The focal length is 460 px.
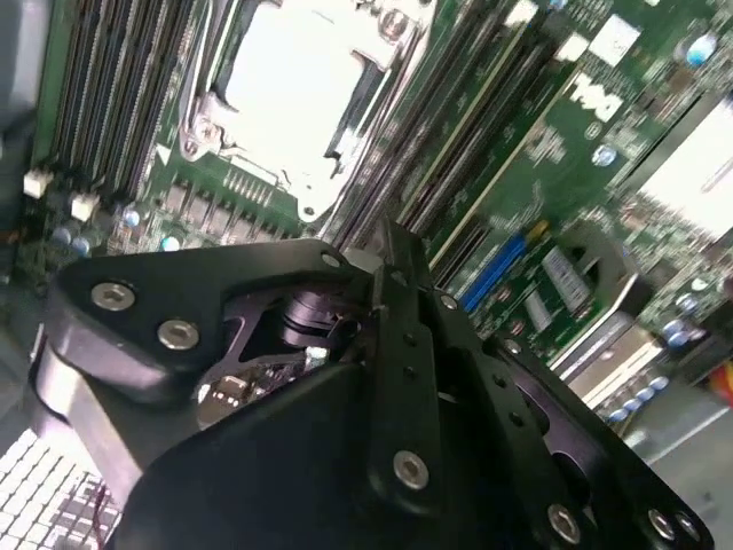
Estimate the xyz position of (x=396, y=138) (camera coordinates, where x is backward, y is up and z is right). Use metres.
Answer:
(-0.182, 0.053, 0.013)

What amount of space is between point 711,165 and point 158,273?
0.197 metres

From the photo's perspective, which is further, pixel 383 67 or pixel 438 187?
pixel 438 187

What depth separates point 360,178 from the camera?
19.2cm

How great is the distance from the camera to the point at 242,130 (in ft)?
0.591

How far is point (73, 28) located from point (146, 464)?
17.7 cm

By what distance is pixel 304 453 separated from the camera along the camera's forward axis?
2.64 inches

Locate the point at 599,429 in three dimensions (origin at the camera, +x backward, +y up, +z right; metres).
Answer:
(-0.105, -0.037, 0.055)

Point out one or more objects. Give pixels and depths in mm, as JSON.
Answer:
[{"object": "CPU socket", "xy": [291, 87], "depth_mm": 170}]

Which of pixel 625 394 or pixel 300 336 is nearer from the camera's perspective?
pixel 300 336

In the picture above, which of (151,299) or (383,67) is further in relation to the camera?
(383,67)

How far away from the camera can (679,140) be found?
0.170m

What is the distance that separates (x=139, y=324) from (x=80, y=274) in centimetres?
1.4

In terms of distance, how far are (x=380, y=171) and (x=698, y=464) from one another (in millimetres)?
200

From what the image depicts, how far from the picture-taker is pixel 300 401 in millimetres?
76

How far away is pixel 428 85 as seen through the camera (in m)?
0.171

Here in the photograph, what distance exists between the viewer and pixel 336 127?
17.7 cm

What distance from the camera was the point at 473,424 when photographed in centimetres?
8.9
